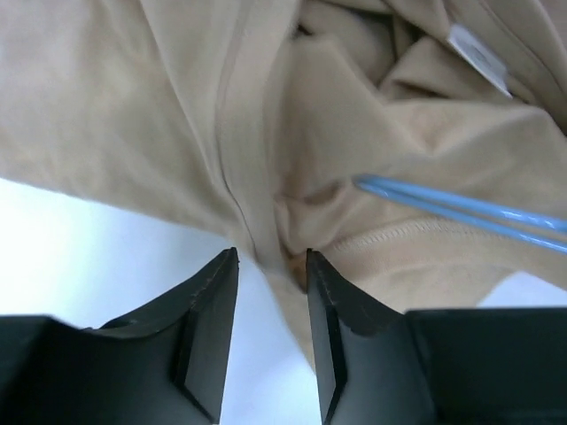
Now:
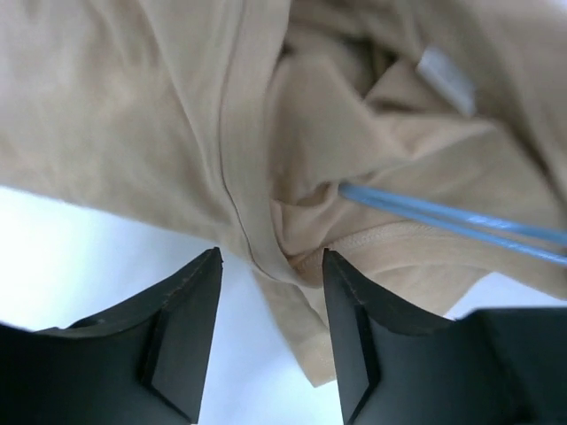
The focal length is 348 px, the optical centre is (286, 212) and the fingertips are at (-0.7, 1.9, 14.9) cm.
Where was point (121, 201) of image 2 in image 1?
[124, 195]
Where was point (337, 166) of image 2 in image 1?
[348, 162]
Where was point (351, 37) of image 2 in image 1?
[370, 11]
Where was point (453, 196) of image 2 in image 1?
[484, 188]
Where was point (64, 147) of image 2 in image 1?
[62, 139]
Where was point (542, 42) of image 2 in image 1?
out of view
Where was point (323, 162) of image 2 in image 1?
[333, 158]
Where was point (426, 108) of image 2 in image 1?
[453, 93]
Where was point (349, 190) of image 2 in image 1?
[366, 182]
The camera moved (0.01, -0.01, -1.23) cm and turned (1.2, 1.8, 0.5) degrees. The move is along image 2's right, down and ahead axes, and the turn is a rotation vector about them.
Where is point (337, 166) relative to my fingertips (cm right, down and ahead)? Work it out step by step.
In image 1: (348, 162)
Lens distortion: small
Without the rotation = (348, 162) rotated by (-1.2, -1.8, -0.5) degrees = (336, 169)
Parallax in y = 169 - 166 = 3 px, too small to triangulate
Depth by eye ~ 14.1 cm
Right of the camera = (x - centre x) * depth / focal length = (337 - 286) * 14.1 / 348 = 2.1 cm
Down from the camera = (y - centre y) * depth / focal length = (166 - 212) * 14.1 / 348 = -1.9 cm
Offset = (right, down, depth) - fingertips = (2.1, -1.9, 14.1) - (-0.7, 1.9, 14.9) = (2.8, -3.8, -0.8) cm
Between the fingers? no
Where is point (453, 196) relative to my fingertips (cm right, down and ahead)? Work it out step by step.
In image 1: (484, 188)
Lens distortion: small, but the parallax is too slight for a reliable depth
Depth by eye ~ 16.1 cm
Right of the camera = (x - centre x) * depth / focal length = (453 - 286) * 16.1 / 348 = 7.7 cm
Down from the camera = (y - centre y) * depth / focal length = (196 - 212) * 16.1 / 348 = -0.7 cm
Offset = (right, down, depth) - fingertips = (7.7, -0.7, 16.1) - (-0.7, 1.9, 14.9) = (8.4, -2.6, 1.2) cm
Between the fingers? no
